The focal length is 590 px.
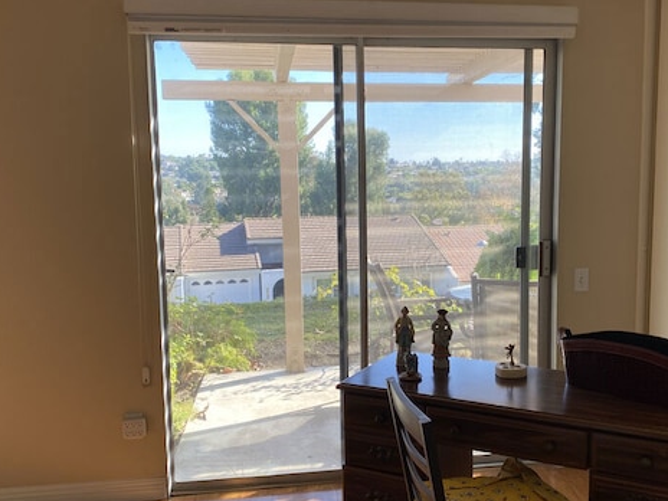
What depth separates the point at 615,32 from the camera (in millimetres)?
2783

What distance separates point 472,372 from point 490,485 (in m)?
0.38

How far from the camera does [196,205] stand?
2.87 metres

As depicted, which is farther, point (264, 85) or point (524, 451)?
point (264, 85)

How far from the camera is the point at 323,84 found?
112 inches

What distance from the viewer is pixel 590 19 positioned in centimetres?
278

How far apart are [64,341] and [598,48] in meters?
2.88

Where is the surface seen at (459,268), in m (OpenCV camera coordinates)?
(0.64, 0.09, 2.97)

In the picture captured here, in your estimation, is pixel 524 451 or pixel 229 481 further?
pixel 229 481

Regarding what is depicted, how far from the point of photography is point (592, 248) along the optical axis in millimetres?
2888

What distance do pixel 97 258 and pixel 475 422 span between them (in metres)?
1.90

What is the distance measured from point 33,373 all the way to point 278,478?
1.24 m

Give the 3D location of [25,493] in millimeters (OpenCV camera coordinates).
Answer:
(-1419, 1121, 2861)

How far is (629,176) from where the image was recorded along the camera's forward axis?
9.35 feet

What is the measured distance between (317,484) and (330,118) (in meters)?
1.81

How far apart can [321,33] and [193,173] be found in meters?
0.88

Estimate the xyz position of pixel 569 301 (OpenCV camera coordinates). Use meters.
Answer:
(1.19, 0.26, 2.92)

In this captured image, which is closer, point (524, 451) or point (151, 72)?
point (524, 451)

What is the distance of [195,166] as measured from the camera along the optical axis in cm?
284

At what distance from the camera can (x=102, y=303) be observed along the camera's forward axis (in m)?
2.81

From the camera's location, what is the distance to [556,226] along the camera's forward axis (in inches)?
114
